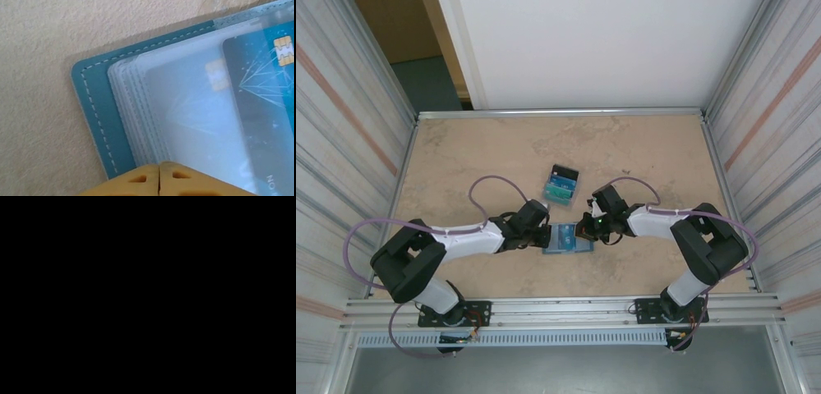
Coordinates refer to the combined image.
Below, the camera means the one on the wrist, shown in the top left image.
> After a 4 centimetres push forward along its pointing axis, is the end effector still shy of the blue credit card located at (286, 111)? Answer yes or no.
No
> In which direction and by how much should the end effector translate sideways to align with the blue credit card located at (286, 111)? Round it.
5 centimetres to the right
